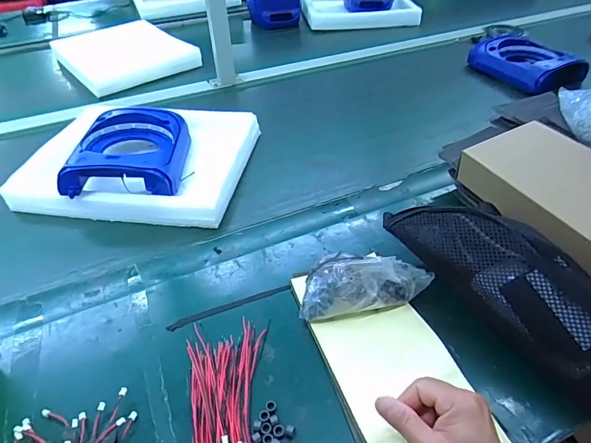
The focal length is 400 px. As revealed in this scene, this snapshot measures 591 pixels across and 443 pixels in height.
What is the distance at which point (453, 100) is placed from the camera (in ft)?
2.99

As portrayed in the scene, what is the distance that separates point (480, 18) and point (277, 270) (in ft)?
5.06

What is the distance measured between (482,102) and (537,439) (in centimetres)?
71.9

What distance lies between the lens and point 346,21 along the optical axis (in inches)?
45.34

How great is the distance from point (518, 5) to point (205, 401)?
1.64m

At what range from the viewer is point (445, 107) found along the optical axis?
91.5cm

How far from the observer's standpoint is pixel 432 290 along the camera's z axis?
1.508ft

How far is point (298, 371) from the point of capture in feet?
1.37

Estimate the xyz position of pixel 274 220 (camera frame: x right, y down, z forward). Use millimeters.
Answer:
(-31, -2, 595)

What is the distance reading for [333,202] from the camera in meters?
0.61

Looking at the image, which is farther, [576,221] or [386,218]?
[576,221]

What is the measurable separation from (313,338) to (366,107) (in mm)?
686

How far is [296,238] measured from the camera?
1.859 ft

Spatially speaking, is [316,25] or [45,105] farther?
[45,105]

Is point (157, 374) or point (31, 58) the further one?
point (31, 58)

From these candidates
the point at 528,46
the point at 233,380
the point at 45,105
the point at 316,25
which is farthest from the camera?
the point at 45,105

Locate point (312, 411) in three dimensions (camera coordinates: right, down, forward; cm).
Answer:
(1.7, 18.4, 38.4)

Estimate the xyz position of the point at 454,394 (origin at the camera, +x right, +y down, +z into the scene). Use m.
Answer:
(0.129, 0.140, 0.320)

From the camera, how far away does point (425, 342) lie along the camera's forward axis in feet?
1.44

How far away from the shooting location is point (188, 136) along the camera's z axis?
71.1 cm

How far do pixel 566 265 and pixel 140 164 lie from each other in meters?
0.54

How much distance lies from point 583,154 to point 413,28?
75.8cm

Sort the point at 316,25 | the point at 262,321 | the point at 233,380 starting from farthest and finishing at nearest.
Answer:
the point at 316,25 → the point at 262,321 → the point at 233,380
